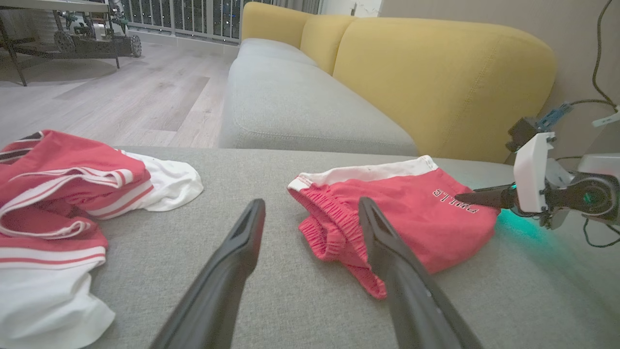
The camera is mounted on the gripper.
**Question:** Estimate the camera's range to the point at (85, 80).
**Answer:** 61.5 inches

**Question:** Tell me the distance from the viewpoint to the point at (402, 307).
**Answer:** 2.6 inches

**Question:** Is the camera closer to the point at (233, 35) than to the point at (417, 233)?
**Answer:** no

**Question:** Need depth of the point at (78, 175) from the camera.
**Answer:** 7.5 inches

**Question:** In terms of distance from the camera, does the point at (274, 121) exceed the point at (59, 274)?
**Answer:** yes

